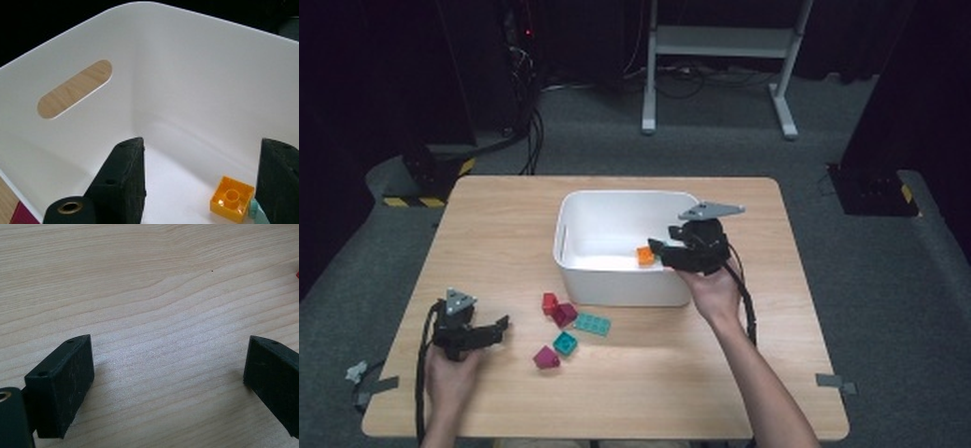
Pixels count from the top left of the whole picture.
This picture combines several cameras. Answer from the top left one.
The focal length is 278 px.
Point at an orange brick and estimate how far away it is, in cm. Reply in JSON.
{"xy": [230, 198], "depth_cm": 26.0}
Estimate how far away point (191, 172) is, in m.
0.30
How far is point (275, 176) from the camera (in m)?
0.09
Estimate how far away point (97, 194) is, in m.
0.07
